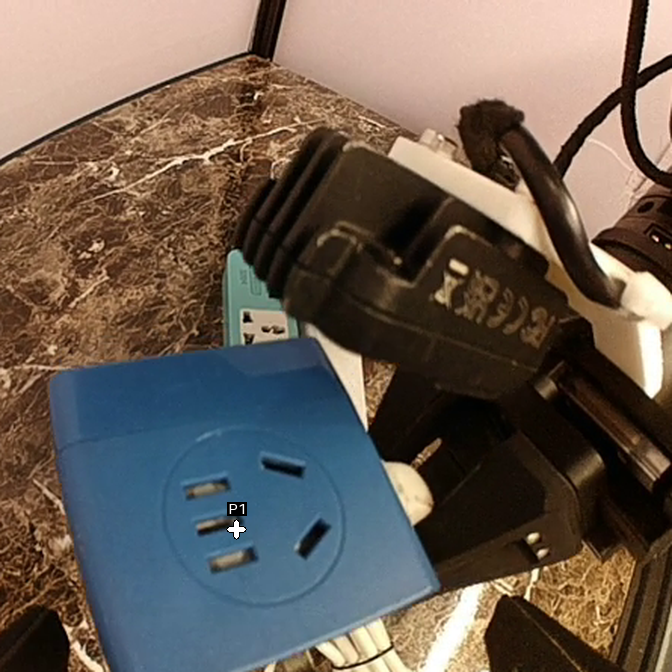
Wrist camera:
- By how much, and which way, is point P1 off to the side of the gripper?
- Left: 0.007 metres.
